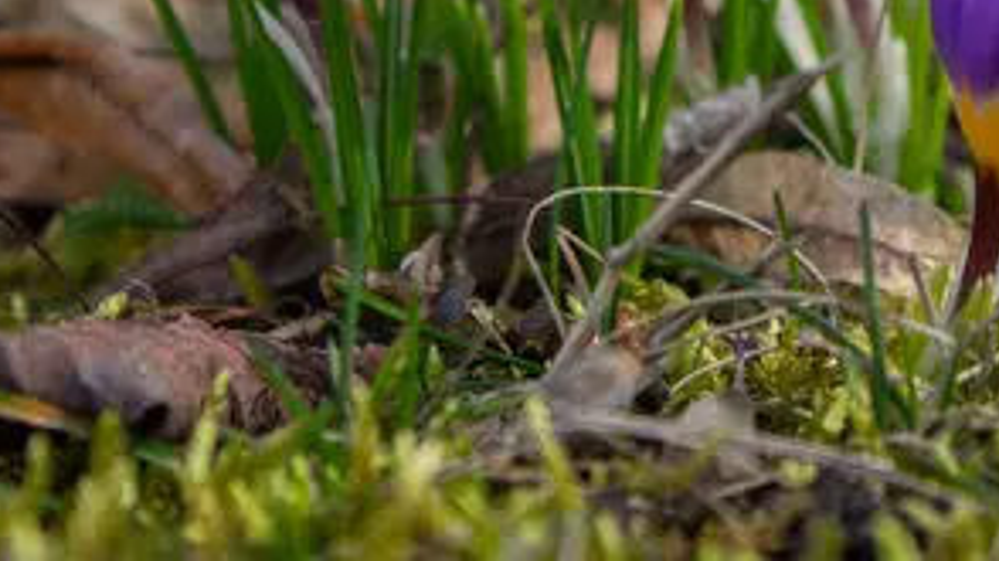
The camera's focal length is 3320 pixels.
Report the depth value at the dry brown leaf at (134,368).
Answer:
36.2 cm.
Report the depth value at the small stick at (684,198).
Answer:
36.1 cm.
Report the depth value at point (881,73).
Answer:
41.3 cm.
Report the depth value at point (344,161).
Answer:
38.8 cm.
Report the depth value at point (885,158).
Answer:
41.6 cm.
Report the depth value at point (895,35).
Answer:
41.7 cm.
